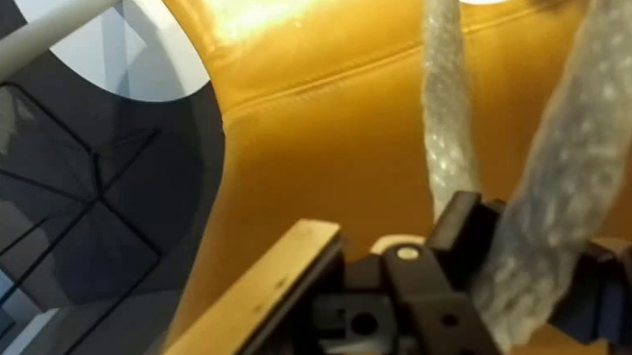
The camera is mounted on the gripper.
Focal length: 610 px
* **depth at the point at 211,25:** 484 millimetres
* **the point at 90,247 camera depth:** 2094 millimetres
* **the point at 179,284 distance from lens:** 2031 millimetres
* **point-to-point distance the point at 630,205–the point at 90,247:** 2062 millimetres
